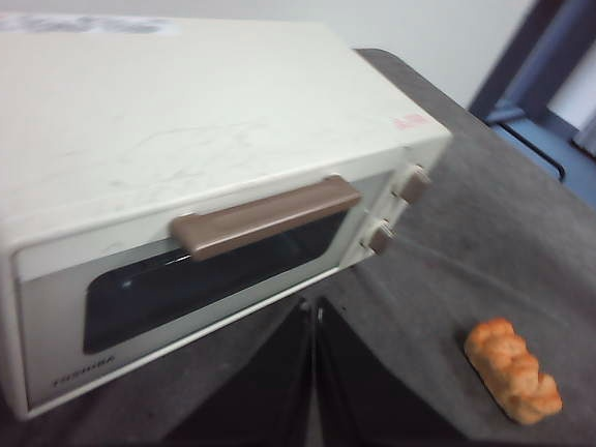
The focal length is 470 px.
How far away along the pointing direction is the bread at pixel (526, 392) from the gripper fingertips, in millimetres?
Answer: 256 mm
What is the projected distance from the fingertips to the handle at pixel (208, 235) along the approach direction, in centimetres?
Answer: 13.0 cm
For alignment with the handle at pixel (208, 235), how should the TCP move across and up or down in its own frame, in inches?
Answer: 2.3 in left; 1.5 in down
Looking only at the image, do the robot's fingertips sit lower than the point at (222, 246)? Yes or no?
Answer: Yes
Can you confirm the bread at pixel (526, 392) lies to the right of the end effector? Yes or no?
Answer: Yes
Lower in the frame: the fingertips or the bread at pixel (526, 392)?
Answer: The bread at pixel (526, 392)
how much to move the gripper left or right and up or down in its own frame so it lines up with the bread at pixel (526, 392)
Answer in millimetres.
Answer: 203 mm right; 263 mm down
